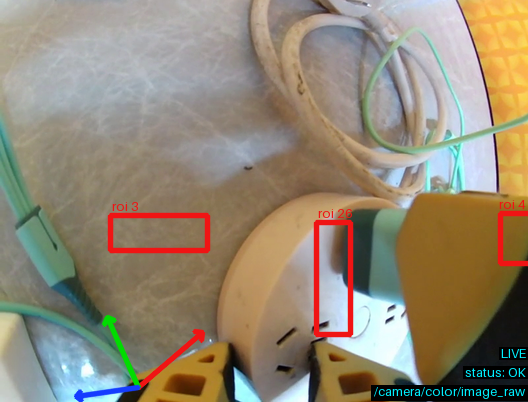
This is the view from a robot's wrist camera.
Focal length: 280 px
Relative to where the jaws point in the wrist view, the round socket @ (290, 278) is 30 mm up.
